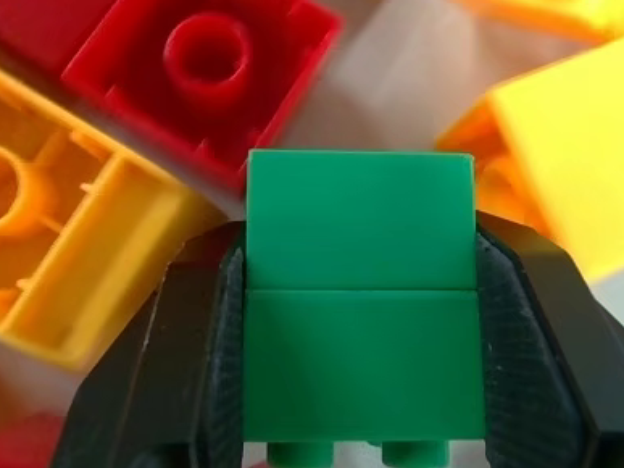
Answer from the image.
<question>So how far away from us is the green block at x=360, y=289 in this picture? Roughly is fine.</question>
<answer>9 cm.</answer>
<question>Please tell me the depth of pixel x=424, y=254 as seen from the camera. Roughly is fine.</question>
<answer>9 cm.</answer>
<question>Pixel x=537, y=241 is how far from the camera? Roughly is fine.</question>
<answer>8 cm.</answer>
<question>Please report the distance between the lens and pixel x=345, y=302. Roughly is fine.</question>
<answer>9 cm.</answer>
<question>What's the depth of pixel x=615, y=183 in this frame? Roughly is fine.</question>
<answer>9 cm.</answer>
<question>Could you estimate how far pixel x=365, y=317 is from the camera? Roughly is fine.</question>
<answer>9 cm.</answer>
